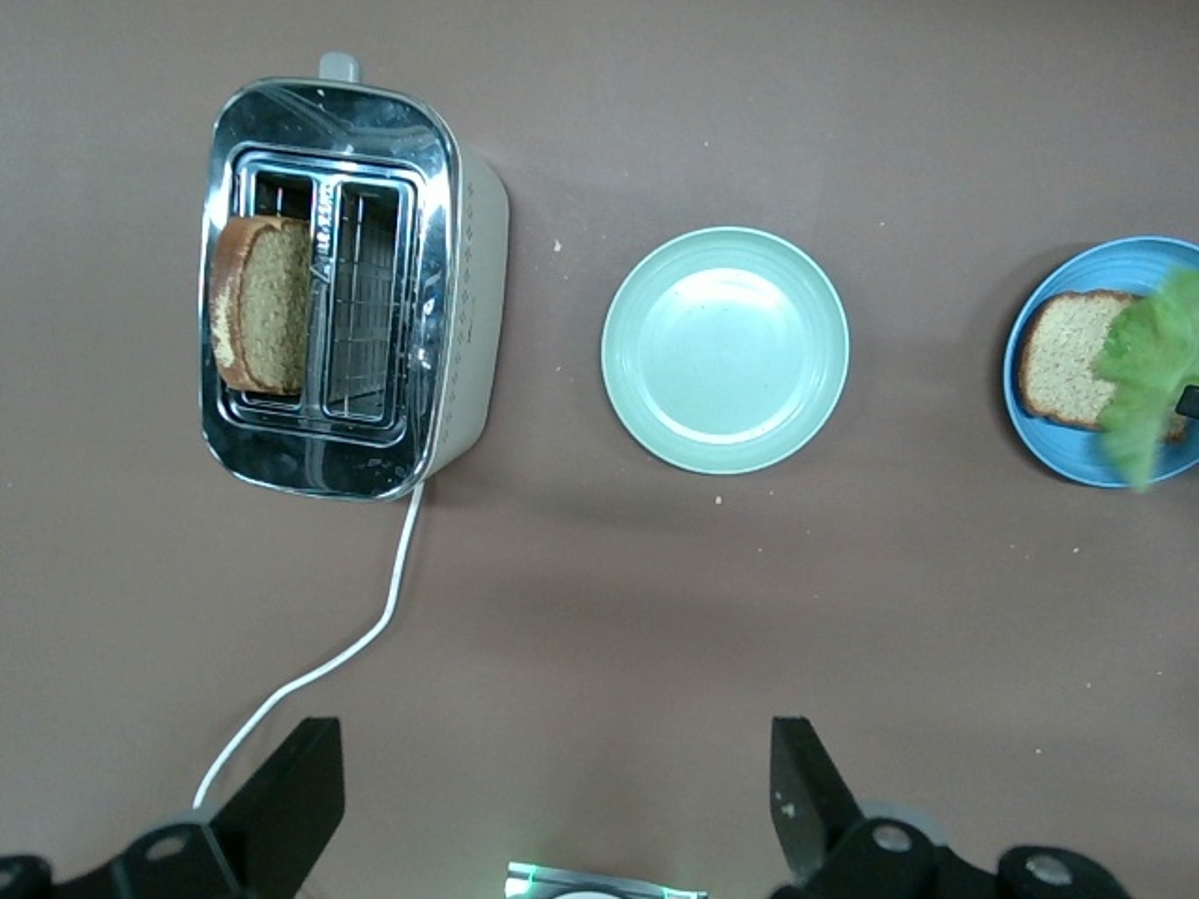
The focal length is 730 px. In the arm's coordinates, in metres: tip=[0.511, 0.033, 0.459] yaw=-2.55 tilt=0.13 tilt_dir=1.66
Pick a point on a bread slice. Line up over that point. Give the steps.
Bread slice: pixel (259, 261)
Where the gripper would land: (627, 422)
Error right in the picture ≈ -0.200 m
Error up in the picture ≈ 0.124 m
Picture right, in the arm's axes = (cos(yaw), sin(yaw)) = (cos(-2.55), sin(-2.55)) = (-0.830, -0.558)
Picture up, in the arm's axes = (-sin(yaw), cos(yaw)) = (0.558, -0.830)
Move = error right × picture right + error up × picture up = -0.200 × (-0.830, -0.558) + 0.124 × (0.558, -0.830) = (0.235, 0.009) m
New position = tip + move = (0.511, 0.033) + (0.235, 0.009) = (0.746, 0.042) m
Length of the move = √(0.235² + 0.009²) = 0.235 m
Lined up already (within 0.02 m)? 0.235 ≥ 0.02, so no
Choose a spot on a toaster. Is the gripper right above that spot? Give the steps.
Toaster: pixel (401, 206)
Where the gripper would land: (627, 422)
Error right in the picture ≈ -0.124 m
Error up in the picture ≈ 0.154 m
Picture right, in the arm's axes = (cos(yaw), sin(yaw)) = (cos(-2.55), sin(-2.55)) = (-0.830, -0.558)
Picture up, in the arm's axes = (-sin(yaw), cos(yaw)) = (0.558, -0.830)
Move = error right × picture right + error up × picture up = -0.124 × (-0.830, -0.558) + 0.154 × (0.558, -0.830) = (0.189, -0.059) m
New position = tip + move = (0.511, 0.033) + (0.189, -0.059) = (0.700, -0.026) m
Length of the move = √(0.189² + (-0.059)²) = 0.198 m
Lined up (within 0.02 m)? 0.198 ≥ 0.02, so no
